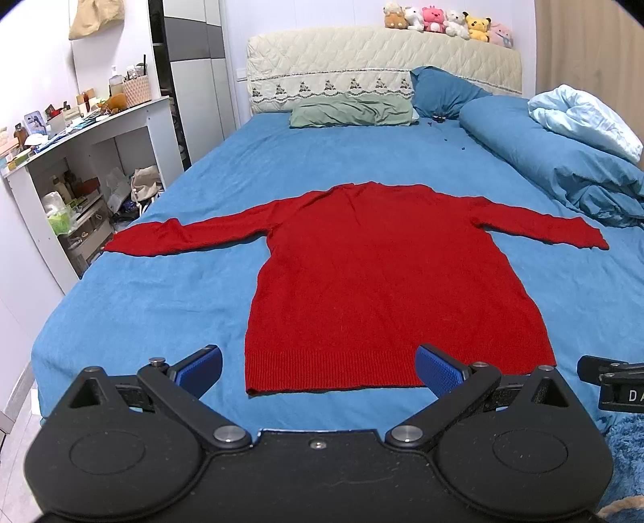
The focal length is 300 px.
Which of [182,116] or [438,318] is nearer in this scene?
[438,318]

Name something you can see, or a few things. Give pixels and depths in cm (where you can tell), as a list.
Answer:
- red long-sleeved knitted sweater (382, 290): 41.5 cm
- cream quilted headboard (382, 60): 143.7 cm
- blue sheet (161, 306): 40.2 cm
- dark blue pillow (443, 95): 137.3 cm
- green pillow (350, 111): 132.9 cm
- white desk (93, 129)

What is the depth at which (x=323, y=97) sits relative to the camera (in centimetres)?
144.8

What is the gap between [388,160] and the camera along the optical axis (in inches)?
36.06

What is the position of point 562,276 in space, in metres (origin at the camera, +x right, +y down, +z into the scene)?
(0.449, -0.006, 0.414)

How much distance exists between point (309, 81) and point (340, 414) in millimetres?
1872

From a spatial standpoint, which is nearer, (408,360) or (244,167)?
(408,360)

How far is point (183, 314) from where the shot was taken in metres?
0.391

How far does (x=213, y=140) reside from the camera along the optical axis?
5.069ft

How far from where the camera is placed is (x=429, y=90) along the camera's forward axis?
1405 millimetres

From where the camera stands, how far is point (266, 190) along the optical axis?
77.4 cm

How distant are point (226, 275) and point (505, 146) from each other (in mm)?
1002

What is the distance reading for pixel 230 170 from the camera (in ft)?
2.989

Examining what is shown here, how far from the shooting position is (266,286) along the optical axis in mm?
425

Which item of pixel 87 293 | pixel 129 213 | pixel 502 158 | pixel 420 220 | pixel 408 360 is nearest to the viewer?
pixel 408 360

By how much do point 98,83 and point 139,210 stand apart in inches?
27.18

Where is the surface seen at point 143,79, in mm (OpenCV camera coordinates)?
(-700, -799, 833)

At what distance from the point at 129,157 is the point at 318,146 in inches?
34.29
